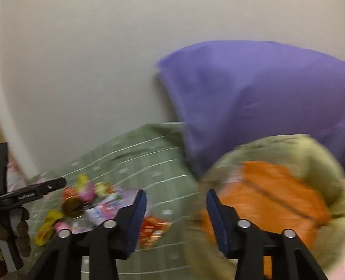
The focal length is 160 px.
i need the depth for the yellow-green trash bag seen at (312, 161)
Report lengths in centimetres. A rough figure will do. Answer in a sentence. Relative to the camera, the yellow-green trash bag seen at (312, 161) sits at a depth of 16cm.
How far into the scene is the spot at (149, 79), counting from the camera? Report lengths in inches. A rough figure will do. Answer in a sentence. Looking through the camera, the spot at (149, 79) is about 16in away.
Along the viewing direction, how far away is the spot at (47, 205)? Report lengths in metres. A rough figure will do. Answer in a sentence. The spot at (47, 205) appears at a camera distance of 0.39m.
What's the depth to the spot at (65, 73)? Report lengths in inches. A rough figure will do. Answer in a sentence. The distance from the camera to the spot at (65, 73) is 14in.
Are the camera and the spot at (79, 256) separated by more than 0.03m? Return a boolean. True
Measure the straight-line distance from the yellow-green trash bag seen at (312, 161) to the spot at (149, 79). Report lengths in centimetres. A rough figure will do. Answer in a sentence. Taking depth into account, the yellow-green trash bag seen at (312, 161) and the spot at (149, 79) are 40cm apart.
